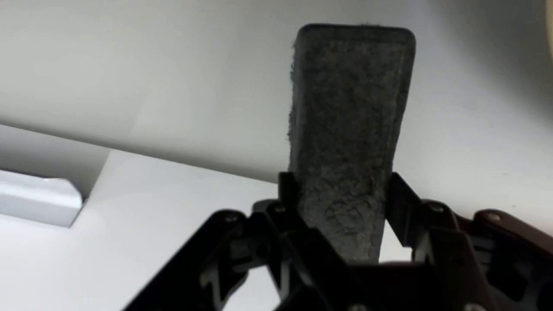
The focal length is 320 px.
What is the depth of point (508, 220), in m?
0.12
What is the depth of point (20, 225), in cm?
34.1
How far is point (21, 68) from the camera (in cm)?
38.0
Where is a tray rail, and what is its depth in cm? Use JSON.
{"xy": [38, 197], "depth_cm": 35.5}
